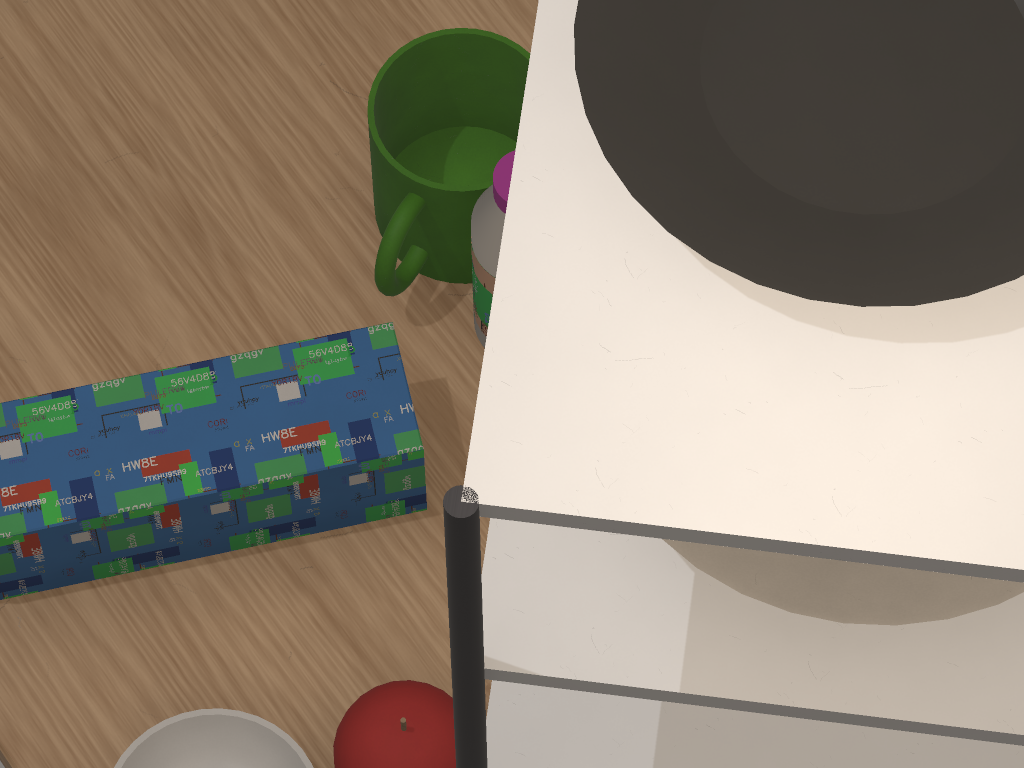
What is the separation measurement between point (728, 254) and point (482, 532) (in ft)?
2.05

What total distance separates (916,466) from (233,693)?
0.65m

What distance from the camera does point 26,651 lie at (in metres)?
2.01

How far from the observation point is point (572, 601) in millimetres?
1544

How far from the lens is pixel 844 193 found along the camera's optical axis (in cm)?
145.1

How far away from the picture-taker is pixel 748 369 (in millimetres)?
1426

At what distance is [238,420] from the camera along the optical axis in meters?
1.98

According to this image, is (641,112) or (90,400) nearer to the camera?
(641,112)

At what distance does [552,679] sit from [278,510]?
48.4cm

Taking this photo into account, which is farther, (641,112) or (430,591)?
(430,591)

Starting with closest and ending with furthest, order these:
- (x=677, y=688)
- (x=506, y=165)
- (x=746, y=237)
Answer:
(x=746, y=237), (x=677, y=688), (x=506, y=165)

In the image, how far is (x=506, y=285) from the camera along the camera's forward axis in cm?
144.1

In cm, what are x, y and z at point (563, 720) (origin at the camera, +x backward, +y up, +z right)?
(-167.5, -13.1, 2.0)

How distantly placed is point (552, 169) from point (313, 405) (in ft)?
1.78

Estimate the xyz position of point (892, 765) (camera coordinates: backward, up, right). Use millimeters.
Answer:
(-1666, -147, 147)

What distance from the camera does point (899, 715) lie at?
152.4 centimetres

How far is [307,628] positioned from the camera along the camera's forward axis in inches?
79.17

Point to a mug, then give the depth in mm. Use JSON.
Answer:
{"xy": [442, 139], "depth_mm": 2121}
